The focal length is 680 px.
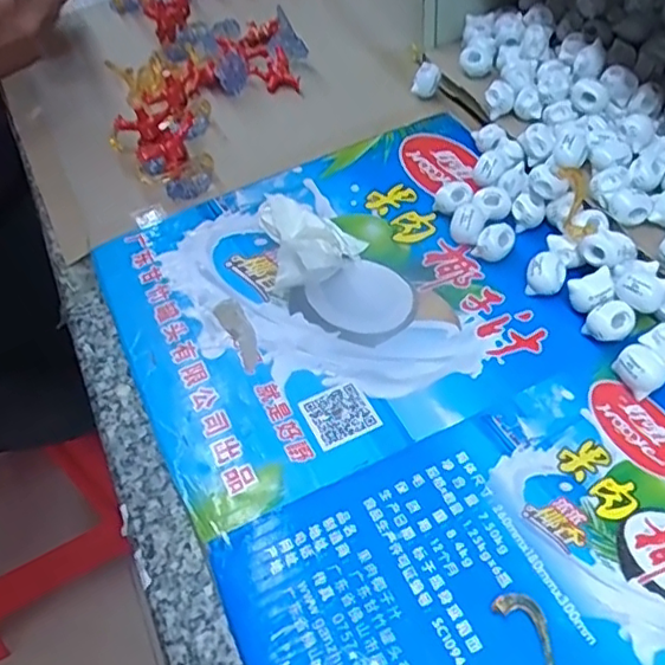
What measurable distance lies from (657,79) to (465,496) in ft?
1.10

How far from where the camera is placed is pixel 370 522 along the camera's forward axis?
1.079ft

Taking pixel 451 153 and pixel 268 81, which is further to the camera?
pixel 268 81

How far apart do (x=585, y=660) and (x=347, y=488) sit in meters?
0.13

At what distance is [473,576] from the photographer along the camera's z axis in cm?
30.8

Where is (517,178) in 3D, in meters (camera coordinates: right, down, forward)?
(0.125, -0.104, 0.461)

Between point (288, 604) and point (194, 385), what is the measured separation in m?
0.14

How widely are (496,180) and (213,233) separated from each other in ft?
0.65

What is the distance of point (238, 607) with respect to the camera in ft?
1.02

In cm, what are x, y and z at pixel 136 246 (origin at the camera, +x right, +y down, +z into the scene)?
(-13.7, -6.0, 47.9)

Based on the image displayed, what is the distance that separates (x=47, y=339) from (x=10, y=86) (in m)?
0.28

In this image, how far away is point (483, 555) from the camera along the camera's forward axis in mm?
314

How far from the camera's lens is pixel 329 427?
1.198 ft

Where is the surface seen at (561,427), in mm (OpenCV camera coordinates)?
(118, 49, 353)

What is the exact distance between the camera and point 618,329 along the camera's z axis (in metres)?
0.37

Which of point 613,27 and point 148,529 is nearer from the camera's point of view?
point 148,529

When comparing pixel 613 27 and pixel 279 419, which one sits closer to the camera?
pixel 279 419

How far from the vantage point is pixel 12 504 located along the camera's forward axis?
4.118 feet

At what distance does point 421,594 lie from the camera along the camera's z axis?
1.000ft

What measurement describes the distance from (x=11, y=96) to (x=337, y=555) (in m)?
0.49

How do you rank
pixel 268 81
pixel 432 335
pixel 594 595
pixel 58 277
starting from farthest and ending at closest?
pixel 268 81
pixel 58 277
pixel 432 335
pixel 594 595

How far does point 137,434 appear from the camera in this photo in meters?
0.39

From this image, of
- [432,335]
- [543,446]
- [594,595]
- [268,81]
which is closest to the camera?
[594,595]
